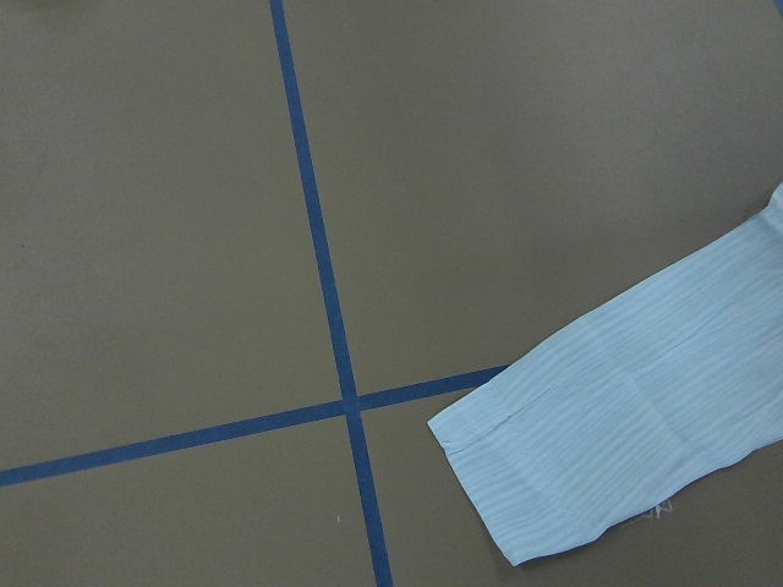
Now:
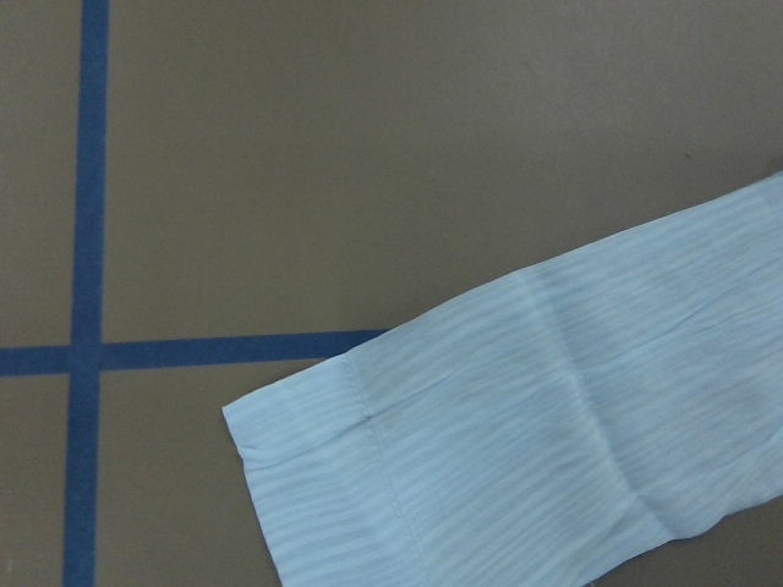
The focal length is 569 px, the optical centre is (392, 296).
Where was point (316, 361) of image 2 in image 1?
[472, 389]
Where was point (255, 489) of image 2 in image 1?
[454, 465]
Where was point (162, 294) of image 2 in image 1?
[383, 365]
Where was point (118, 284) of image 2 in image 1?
[360, 364]
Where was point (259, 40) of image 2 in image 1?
[406, 215]
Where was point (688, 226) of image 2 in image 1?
[691, 267]
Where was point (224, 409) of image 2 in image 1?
[428, 422]
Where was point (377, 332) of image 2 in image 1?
[502, 367]
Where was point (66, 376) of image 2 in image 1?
[344, 416]
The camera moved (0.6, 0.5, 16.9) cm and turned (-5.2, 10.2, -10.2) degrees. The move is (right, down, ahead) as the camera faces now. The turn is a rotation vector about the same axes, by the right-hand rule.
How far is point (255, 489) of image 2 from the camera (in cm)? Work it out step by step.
Same point in image 1: (454, 465)
Lens distortion: small
Corrected for the turn = (454, 465) rotated by (5.2, -10.2, 10.2) degrees = (327, 410)
Shift in y = 410 − 489 = -79 px
Pixels from centre = 410 − 296 = 114 px
Depth = (focal length × move down − pixels from centre × move ahead) / shift = (569 × 0.5 − 114 × 16.9) / (-79) = (284.5 − 1926.6) / (-79) = -1642.1 / (-79) = 20.8 cm
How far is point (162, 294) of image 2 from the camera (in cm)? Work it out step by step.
Same point in image 1: (383, 365)
Lens distortion: small
Corrected for the turn = (383, 365) rotated by (5.2, -10.2, 10.2) degrees = (273, 302)
Shift in x = 273 − 162 = 111 px
Pixels from centre = 273 − 392 = -119 px
Depth = (focal length × move right − pixels from centre × move ahead) / shift = (569 × 0.6 − (-119) × 16.9) / 111 = (341.4 − (-2011.1)) / 111 = 2352.5 / 111 = 21.2 cm
